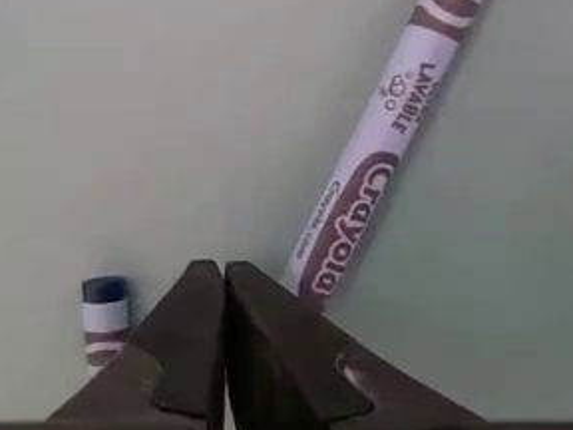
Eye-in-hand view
Where along the depth axis is the teal-tipped crayon seen at 396,90, counting from the camera? Report lengths in cm. Answer in JSON.
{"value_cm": 10.2}

Can you measure the spot at 188,66 to the teal-tipped crayon seen at 396,90? Report lengths in cm. Answer in JSON.
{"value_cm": 3.4}

How far from the camera would you say the spot at 6,38 is? Report lengths in cm. Answer in JSON.
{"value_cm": 11.0}

Looking at this photo, what's the depth of the spot at 174,138? Report lengths in cm. Answer in JSON.
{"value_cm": 10.8}

What's the depth to the spot at 231,30? Report lengths in cm. Answer in JSON.
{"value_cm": 10.5}

